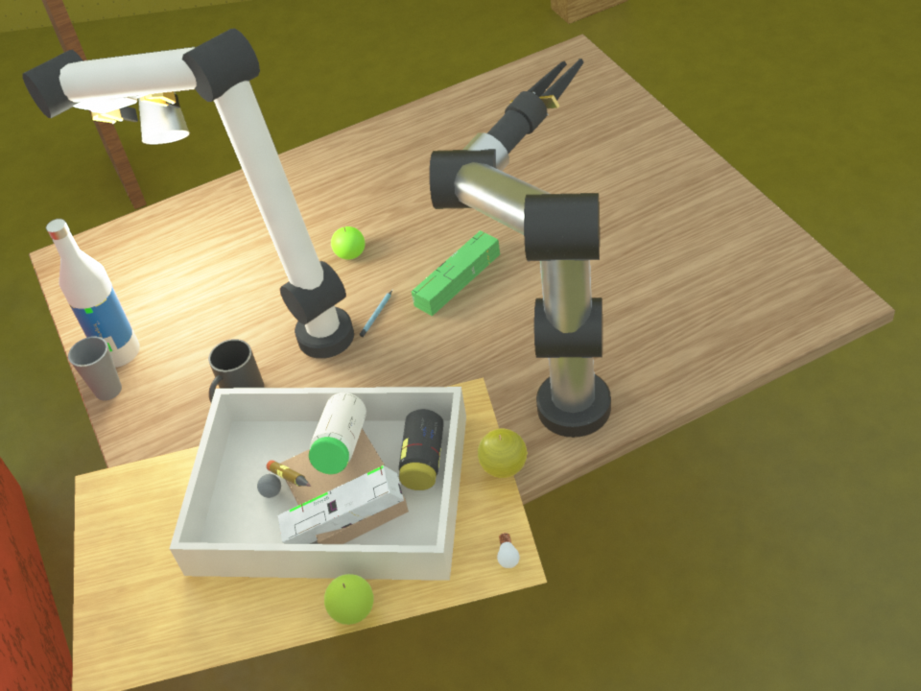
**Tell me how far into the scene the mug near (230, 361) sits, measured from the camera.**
I'd estimate 195 centimeters.

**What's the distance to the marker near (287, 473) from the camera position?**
It's roughly 173 centimeters from the lens.

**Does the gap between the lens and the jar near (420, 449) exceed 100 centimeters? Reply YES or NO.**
YES.

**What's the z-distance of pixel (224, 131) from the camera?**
Somewhere near 348 centimeters.

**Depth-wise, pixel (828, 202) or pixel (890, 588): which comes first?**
Pixel (890, 588) is the nearer one.

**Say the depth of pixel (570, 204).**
Depth: 151 centimeters.

